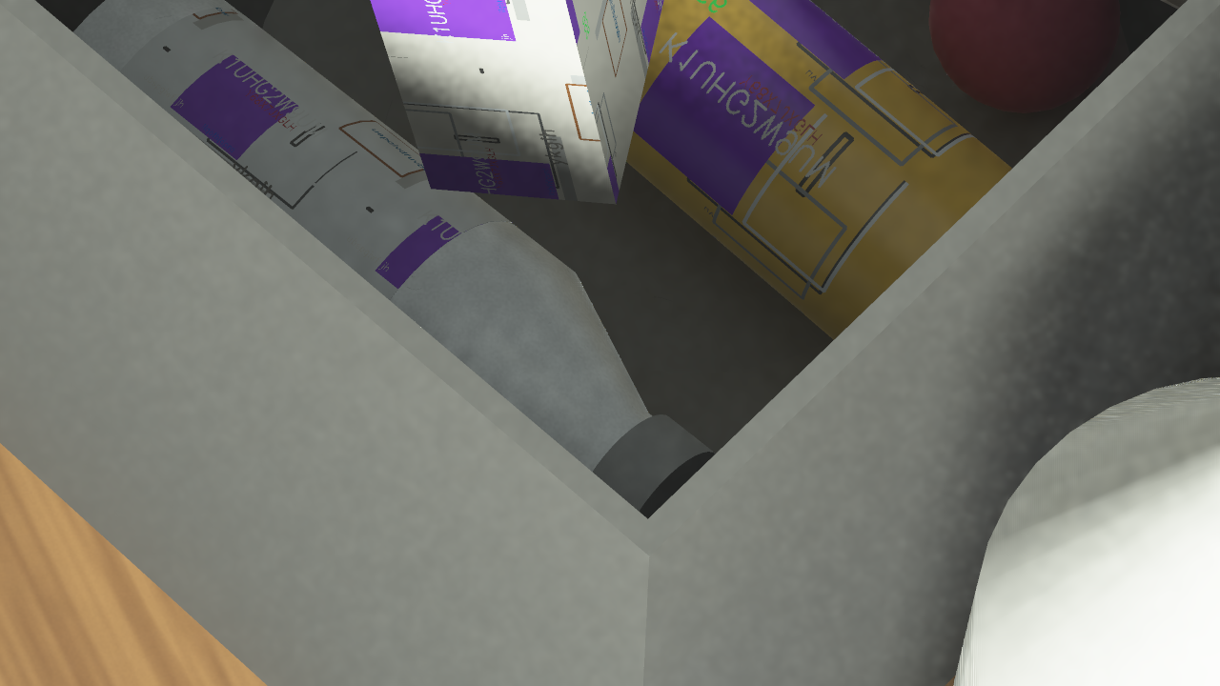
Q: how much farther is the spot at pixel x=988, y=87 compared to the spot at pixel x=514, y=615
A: about 0.187 metres
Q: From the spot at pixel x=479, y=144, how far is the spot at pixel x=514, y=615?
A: about 0.106 metres
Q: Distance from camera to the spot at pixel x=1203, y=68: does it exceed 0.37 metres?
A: yes
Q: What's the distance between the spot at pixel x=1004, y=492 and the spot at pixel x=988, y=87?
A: about 0.133 metres
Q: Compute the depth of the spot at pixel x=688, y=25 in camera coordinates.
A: about 0.778 metres
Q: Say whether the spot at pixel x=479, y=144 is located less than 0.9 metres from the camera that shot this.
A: yes
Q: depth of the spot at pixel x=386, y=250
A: about 0.741 metres
